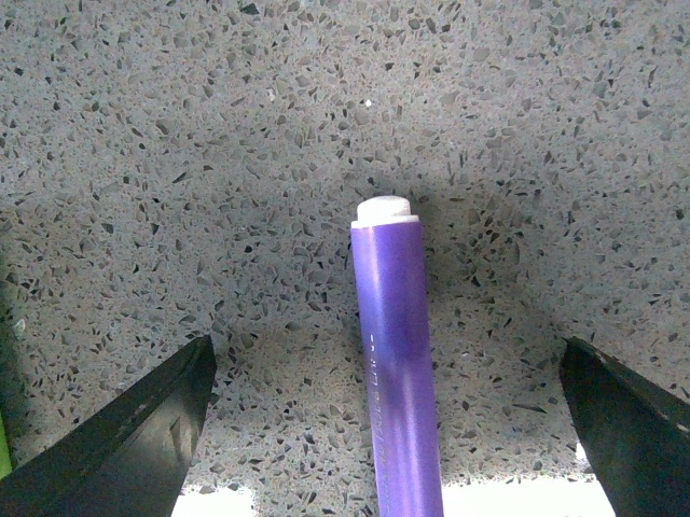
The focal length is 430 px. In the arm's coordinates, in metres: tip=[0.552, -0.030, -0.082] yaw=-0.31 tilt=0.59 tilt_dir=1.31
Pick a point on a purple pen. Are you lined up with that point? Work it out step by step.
Purple pen: pixel (386, 232)
Spot straight below the gripper: (382, 355)
Offset right in the image ≈ 0.000 m
Offset up in the image ≈ 0.027 m
Image right, in the arm's axes = (cos(yaw), sin(yaw)) = (cos(-0.31), sin(-0.31)) = (0.952, -0.305)
Image up, in the arm's axes = (-sin(yaw), cos(yaw)) = (0.305, 0.952)
Move = offset right · image right + offset up · image up = 0.000 · (0.952, -0.305) + 0.027 · (0.305, 0.952) = (0.008, 0.026) m
New position = tip + move = (0.552, -0.030) + (0.008, 0.026) = (0.560, -0.004) m
Distance to move = √(0.008² + 0.026²) = 0.027 m
Lined up (within 0.02 m)? 0.027 ≥ 0.02, so no
